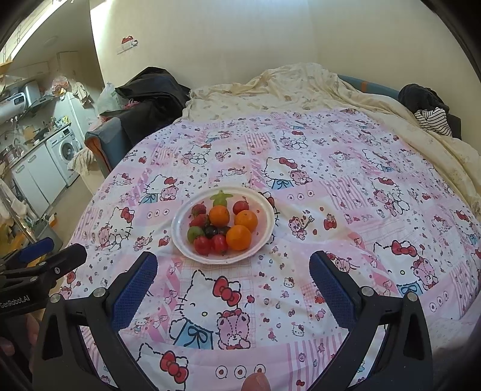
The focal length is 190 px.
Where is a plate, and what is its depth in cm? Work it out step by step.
Pixel: (259, 205)
Edges: (171, 225), (274, 225)
Apparent span = 274 − 171 = 103 px
True span ≈ 19.8 cm
Depth = focal length × true span ÷ apparent span = 190 × 19.8 ÷ 103 = 36.5 cm
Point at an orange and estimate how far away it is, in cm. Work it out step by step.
Pixel: (237, 238)
Edges: (225, 237), (251, 237)
Apparent span = 251 − 225 = 26 px
True span ≈ 4.3 cm
Depth = focal length × true span ÷ apparent span = 190 × 4.3 ÷ 26 = 31.4 cm
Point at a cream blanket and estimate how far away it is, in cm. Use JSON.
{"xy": [301, 87], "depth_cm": 115.5}
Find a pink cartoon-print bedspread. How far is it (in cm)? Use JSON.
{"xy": [346, 189], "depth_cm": 35.2}
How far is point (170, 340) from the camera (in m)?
0.18
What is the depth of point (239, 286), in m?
0.26
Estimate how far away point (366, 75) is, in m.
0.79
